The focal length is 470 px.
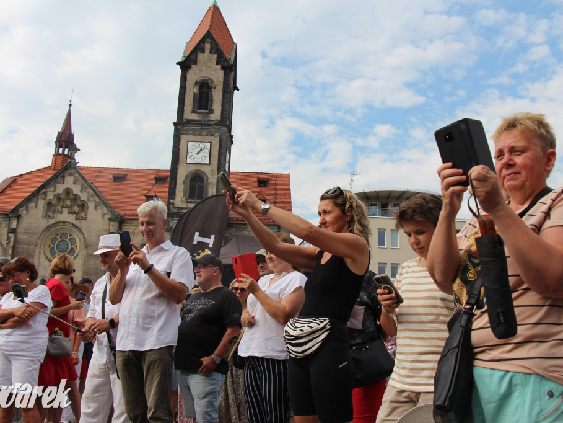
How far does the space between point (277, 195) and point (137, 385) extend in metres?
35.6

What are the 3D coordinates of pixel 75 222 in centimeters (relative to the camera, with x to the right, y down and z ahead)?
(-1536, 86, 3564)

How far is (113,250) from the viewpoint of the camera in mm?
5463

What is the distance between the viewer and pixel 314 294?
306 centimetres

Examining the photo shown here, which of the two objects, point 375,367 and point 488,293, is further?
point 375,367

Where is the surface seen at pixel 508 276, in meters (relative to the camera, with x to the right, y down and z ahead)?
(0.74, 0.21, 1.54)

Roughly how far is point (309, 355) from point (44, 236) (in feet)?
121

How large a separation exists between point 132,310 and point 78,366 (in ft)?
15.2

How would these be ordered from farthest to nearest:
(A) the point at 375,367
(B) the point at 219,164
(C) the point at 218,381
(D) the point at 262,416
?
(B) the point at 219,164 > (C) the point at 218,381 > (D) the point at 262,416 > (A) the point at 375,367

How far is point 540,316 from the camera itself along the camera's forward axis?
156 centimetres

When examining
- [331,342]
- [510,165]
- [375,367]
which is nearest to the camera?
[510,165]

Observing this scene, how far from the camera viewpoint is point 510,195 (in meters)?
1.88

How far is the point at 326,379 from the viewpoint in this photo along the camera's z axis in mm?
2840

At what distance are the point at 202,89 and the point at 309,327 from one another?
35.5 metres

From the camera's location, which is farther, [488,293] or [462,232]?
[462,232]

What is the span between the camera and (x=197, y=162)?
114 feet

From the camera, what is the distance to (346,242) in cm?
285

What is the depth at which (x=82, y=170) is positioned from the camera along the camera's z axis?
4328 cm

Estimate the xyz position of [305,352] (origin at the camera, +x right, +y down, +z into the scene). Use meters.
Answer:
(0.15, 0.85, 2.87)

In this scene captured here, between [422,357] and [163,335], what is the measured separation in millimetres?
2319

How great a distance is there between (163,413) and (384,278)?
7.93 ft

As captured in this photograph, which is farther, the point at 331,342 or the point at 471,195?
the point at 331,342

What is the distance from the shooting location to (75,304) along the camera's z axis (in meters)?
6.26
